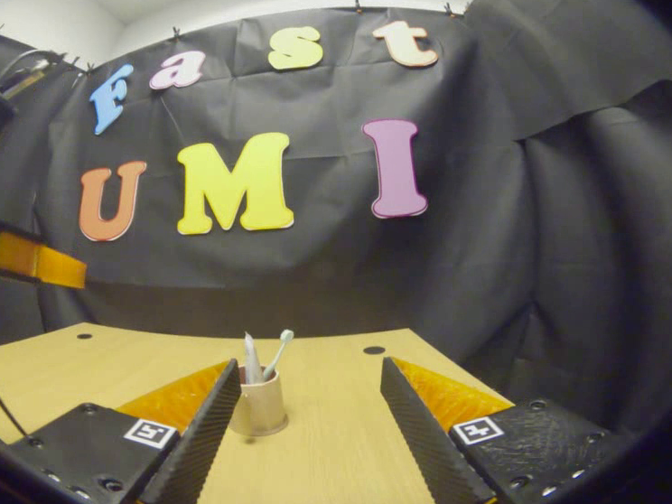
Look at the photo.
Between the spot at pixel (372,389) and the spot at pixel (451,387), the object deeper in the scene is the spot at pixel (372,389).
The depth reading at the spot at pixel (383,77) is 76.9 centimetres.
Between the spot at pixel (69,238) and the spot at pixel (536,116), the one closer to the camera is the spot at pixel (536,116).
